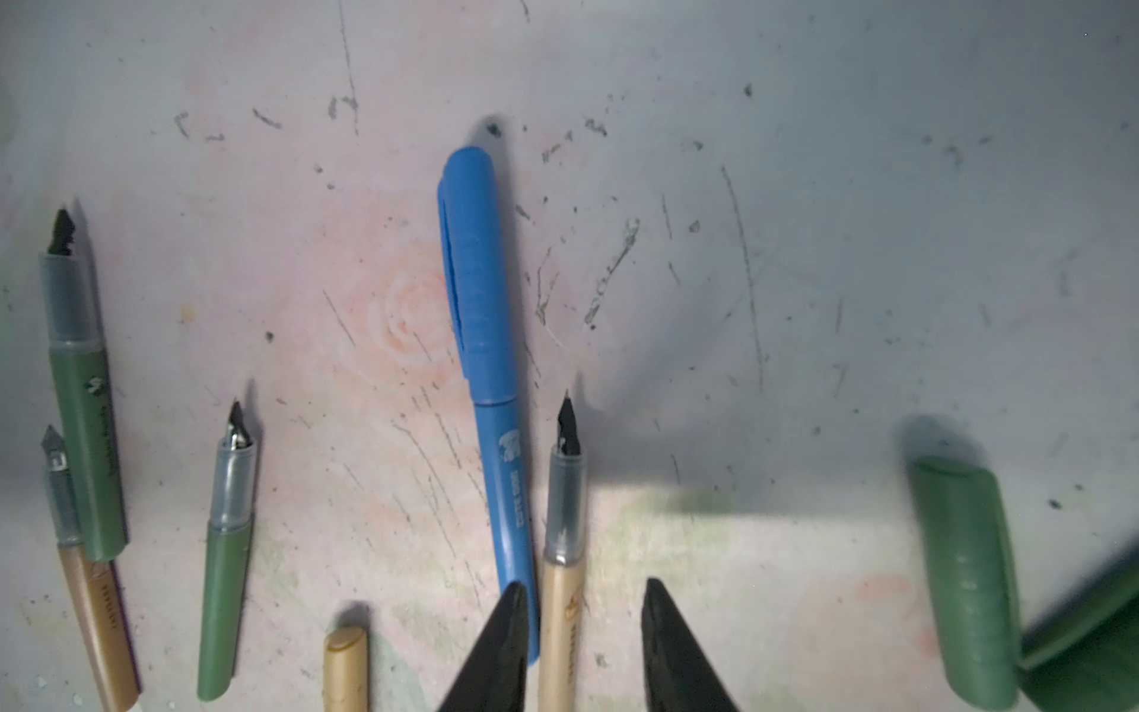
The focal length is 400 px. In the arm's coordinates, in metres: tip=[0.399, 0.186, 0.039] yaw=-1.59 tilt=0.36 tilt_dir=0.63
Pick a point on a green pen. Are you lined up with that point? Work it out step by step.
Green pen: at (231, 510)
Where the gripper would land: (596, 535)
Gap right in the picture ~ -0.124 m
Gap up in the picture ~ -0.002 m
Picture right, in the arm's axes = (cos(yaw), sin(yaw)) = (cos(-1.59), sin(-1.59)) = (-0.019, -1.000)
Picture up, in the arm's axes = (-sin(yaw), cos(yaw)) = (1.000, -0.019)
Move = gap right * picture right + gap up * picture up = -0.124 * (-0.019, -1.000) + (-0.002) * (1.000, -0.019) = (0.000, 0.124) m
New position = tip + move = (0.399, 0.186) + (0.000, 0.124) = (0.399, 0.310) m
Length of the move = sqrt(0.000**2 + 0.124**2) = 0.124 m
Lined up (within 0.02 m)? 0.124 >= 0.02, so no
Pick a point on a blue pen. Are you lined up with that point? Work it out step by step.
Blue pen: at (468, 196)
Where the gripper would land: (596, 535)
Gap right in the picture ~ -0.031 m
Gap up in the picture ~ 0.087 m
Picture right, in the arm's axes = (cos(yaw), sin(yaw)) = (cos(-1.59), sin(-1.59)) = (-0.019, -1.000)
Picture up, in the arm's axes = (-sin(yaw), cos(yaw)) = (1.000, -0.019)
Move = gap right * picture right + gap up * picture up = -0.031 * (-0.019, -1.000) + 0.087 * (1.000, -0.019) = (0.088, 0.029) m
New position = tip + move = (0.399, 0.186) + (0.088, 0.029) = (0.487, 0.215) m
Length of the move = sqrt(0.088**2 + 0.029**2) = 0.093 m
Lined up (within 0.02 m)? 0.093 >= 0.02, so no
